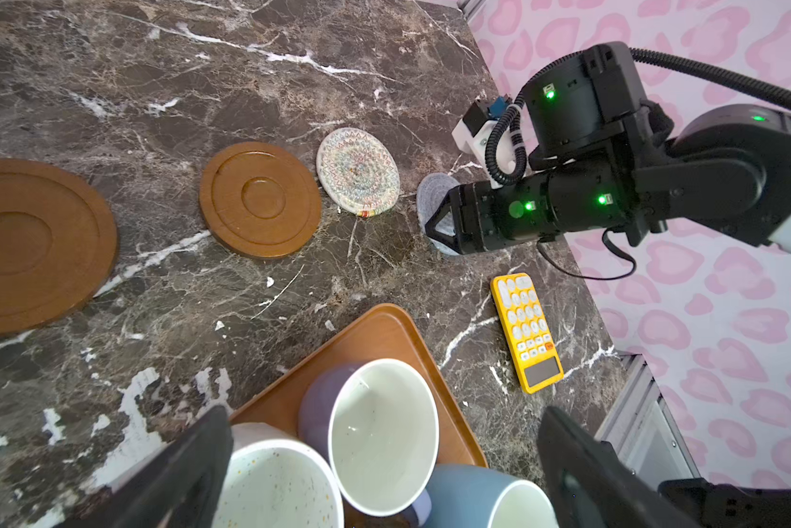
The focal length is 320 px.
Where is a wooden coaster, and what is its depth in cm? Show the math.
Location: (26, 232)
Opposite edges: (26, 160), (26, 328)
Size in pixels = 328 - 160 = 168 px
Physical size ≈ 10.7 cm
Distance = focal length · physical size / size in pixels = 320 · 10.7 / 168 = 20.4 cm
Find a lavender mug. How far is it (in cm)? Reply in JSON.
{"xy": [366, 411], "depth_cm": 29.6}
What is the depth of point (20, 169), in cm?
21.8
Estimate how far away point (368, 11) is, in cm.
47.6
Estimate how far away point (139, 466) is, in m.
0.215
